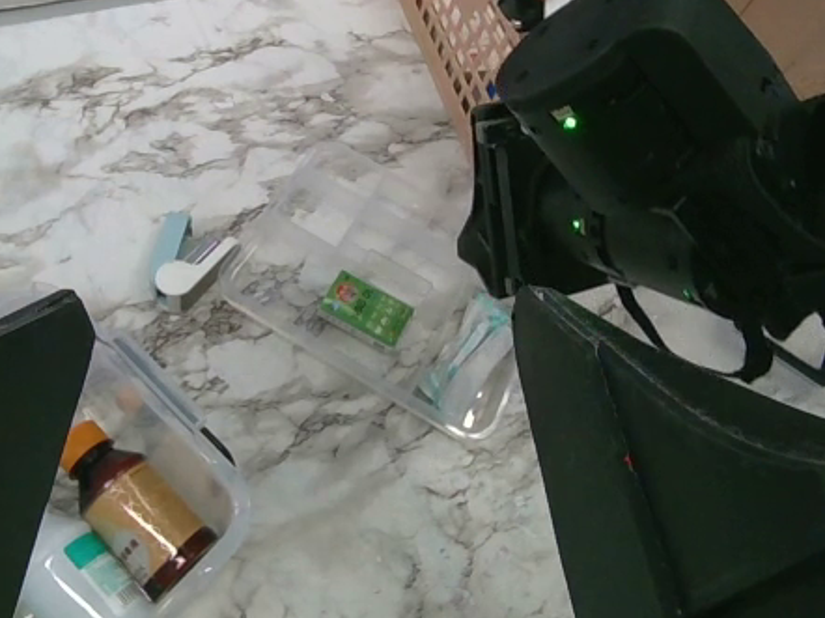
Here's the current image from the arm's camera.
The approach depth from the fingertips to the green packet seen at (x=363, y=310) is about 18.1 centimetres.
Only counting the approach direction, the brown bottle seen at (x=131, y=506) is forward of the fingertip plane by 4.4 centimetres.
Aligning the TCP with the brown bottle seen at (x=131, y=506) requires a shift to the left.
